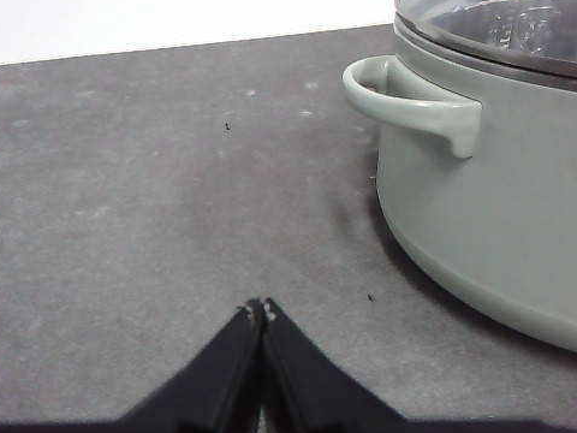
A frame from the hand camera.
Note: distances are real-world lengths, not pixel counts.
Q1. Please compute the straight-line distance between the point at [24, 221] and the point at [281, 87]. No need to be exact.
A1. 12 inches

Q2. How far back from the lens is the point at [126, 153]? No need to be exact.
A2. 19 inches

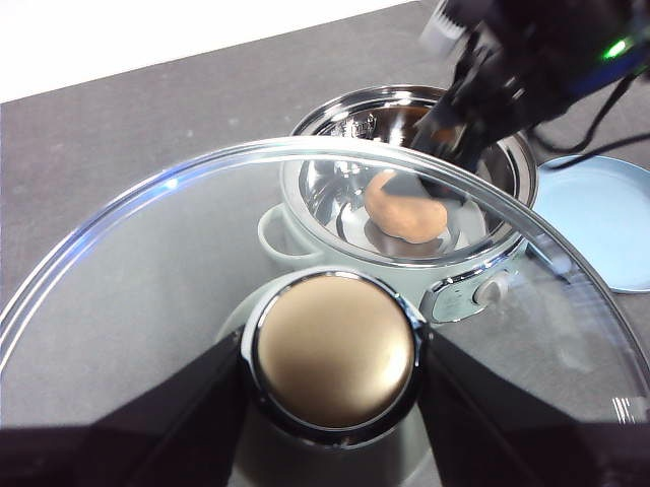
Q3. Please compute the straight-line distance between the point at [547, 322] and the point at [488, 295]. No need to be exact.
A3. 5 inches

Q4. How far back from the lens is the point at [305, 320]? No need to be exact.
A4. 4 inches

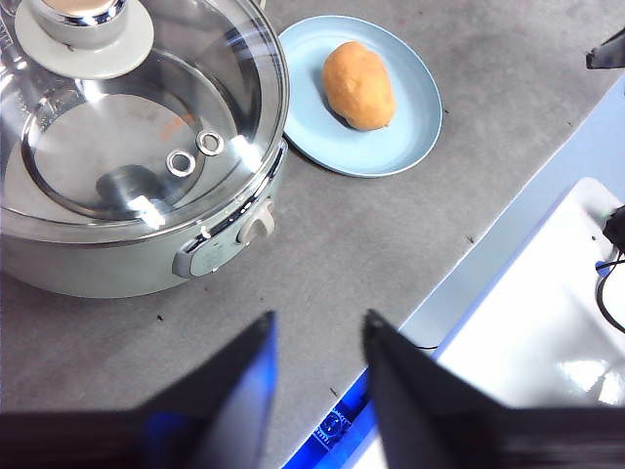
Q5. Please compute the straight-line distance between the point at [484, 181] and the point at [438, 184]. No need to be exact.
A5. 2 inches

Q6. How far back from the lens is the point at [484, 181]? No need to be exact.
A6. 20 inches

